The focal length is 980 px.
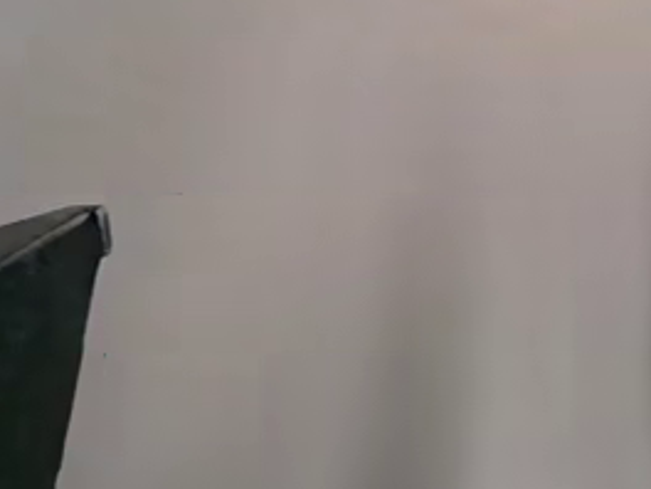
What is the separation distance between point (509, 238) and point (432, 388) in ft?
0.122

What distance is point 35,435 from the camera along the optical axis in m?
0.085

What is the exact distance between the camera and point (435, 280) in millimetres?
194

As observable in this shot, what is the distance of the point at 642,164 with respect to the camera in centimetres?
20.9

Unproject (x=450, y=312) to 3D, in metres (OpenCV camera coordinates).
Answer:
(0.025, 0.013, 0.191)

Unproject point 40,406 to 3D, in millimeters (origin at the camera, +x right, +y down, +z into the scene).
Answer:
(-24, 13, 86)

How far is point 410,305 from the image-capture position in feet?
0.626

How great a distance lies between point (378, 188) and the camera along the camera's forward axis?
20.3 cm

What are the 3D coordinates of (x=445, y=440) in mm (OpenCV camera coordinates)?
(22, 35, 179)

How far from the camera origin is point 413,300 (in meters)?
0.192

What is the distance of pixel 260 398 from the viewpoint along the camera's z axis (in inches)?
7.00

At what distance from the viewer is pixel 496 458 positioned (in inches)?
7.00

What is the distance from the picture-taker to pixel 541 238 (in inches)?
7.89
